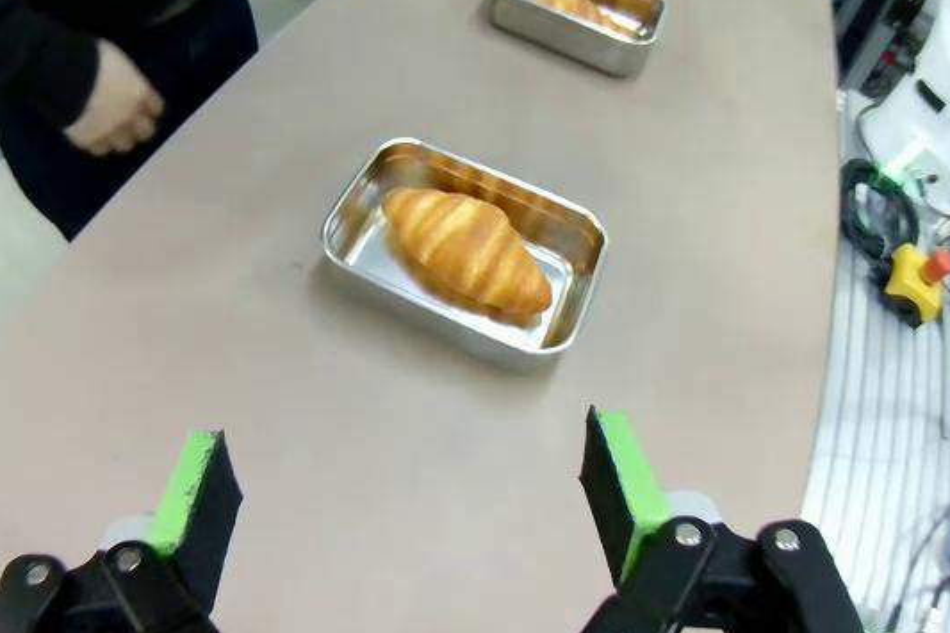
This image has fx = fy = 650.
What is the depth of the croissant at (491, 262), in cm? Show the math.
Physical span ~ 14.1 cm
Edges: (398, 189), (547, 305)
Span in the image = sqrt((547 - 398)**2 + (305 - 189)**2) = 189 px
Distance = focal length * physical span / span in the image = 650 * 14.1 / 189 = 48.5 cm
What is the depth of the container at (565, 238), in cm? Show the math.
Physical span ~ 19.3 cm
Edges: (338, 200), (587, 305)
Span in the image = sqrt((587 - 338)**2 + (305 - 200)**2) = 270 px
Distance = focal length * physical span / span in the image = 650 * 19.3 / 270 = 46.5 cm
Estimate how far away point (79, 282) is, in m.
0.455
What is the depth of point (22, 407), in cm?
39.7
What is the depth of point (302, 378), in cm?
43.1
